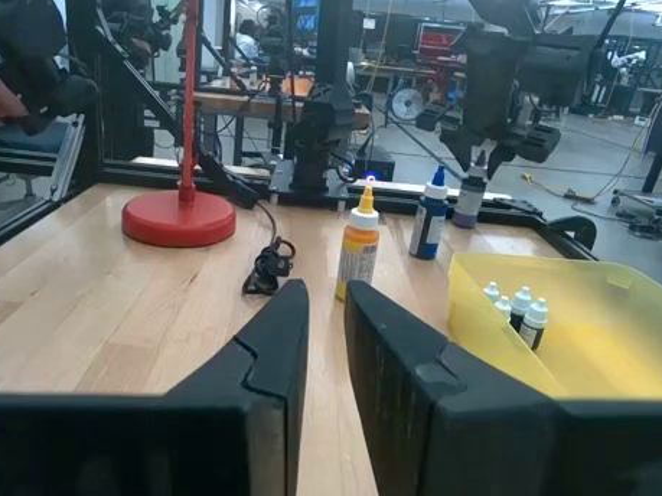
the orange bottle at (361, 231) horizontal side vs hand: right
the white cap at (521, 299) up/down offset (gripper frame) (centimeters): down by 14.9
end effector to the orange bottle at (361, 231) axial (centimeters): 33.0
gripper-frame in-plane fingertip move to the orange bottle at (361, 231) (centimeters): right by 6.4, down by 9.7
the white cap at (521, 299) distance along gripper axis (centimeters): 28.9
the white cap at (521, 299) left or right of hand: right
